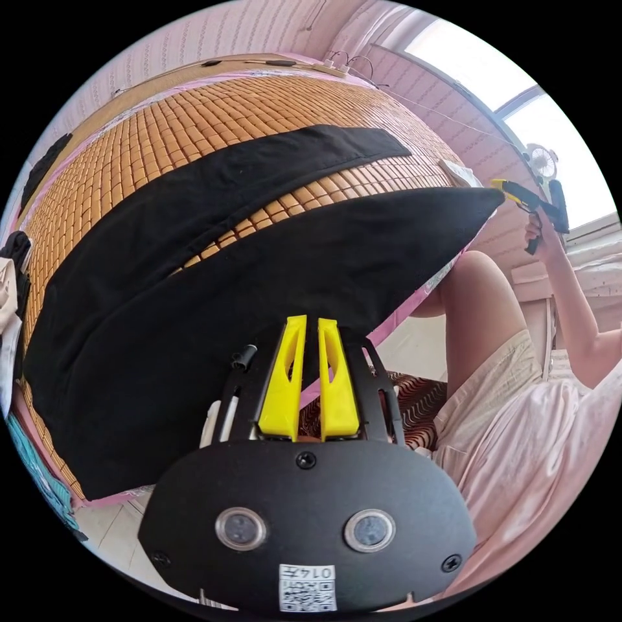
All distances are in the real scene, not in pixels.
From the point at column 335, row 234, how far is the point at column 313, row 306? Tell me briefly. Around 3.3 inches.
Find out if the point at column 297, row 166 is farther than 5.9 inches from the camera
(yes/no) yes
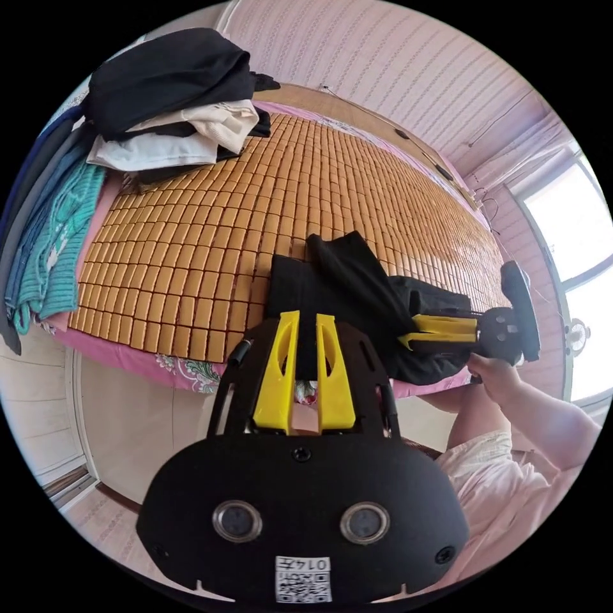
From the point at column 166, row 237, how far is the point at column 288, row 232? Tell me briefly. Around 7.8 inches.
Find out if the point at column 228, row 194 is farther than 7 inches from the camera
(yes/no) yes
